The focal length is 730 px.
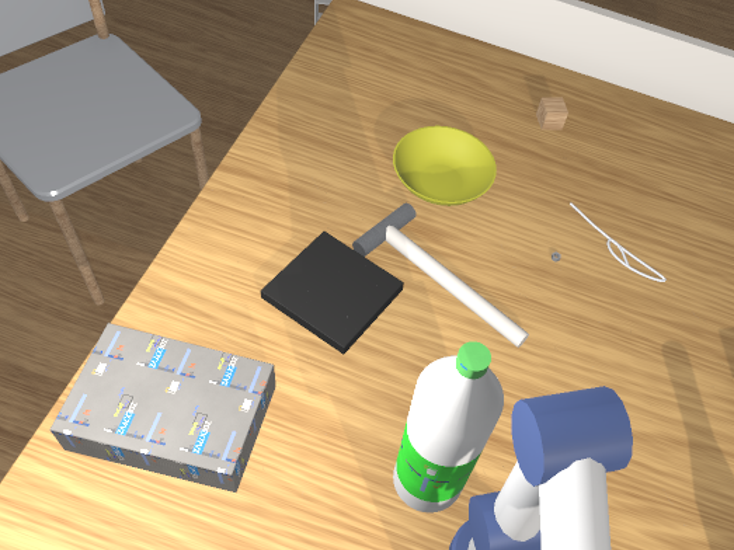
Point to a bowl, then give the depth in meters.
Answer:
[444,166], 1.198 meters

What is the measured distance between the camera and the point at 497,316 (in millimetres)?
1010

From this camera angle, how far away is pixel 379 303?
101.6 centimetres

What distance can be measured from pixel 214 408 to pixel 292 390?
119 millimetres

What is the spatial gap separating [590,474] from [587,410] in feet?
0.156

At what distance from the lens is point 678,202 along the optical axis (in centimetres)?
119.5

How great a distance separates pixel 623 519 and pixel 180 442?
1.781 feet

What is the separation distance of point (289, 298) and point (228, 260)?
0.118 m

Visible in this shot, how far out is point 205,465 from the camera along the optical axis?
2.717ft

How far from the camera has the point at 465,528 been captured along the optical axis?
0.826 metres

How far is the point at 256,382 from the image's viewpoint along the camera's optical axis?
89.1 cm

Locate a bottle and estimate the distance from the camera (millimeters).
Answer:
[446, 428], 679 millimeters

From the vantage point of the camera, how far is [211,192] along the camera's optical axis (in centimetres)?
113.7

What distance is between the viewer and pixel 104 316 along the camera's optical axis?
2.093m

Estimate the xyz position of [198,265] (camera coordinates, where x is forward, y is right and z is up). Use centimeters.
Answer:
(105.8, -23.4, 1.1)

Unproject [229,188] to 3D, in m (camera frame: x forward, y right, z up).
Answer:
(1.144, -0.205, 0.129)
